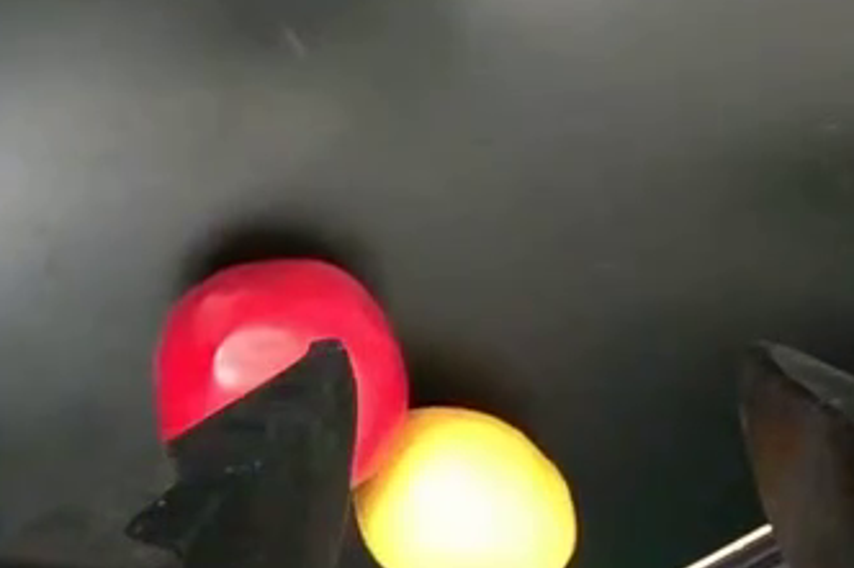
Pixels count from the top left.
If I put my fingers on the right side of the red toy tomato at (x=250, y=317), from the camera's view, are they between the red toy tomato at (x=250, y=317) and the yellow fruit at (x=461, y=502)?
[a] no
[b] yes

b

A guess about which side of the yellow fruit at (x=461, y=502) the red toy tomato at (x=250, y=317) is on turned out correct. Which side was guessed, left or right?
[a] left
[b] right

a

